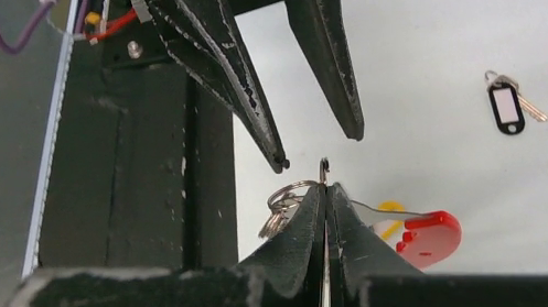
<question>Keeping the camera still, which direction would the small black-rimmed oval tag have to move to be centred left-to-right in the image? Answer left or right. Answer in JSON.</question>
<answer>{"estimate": "left"}</answer>
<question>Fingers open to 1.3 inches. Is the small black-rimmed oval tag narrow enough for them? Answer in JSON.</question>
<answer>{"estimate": true}</answer>
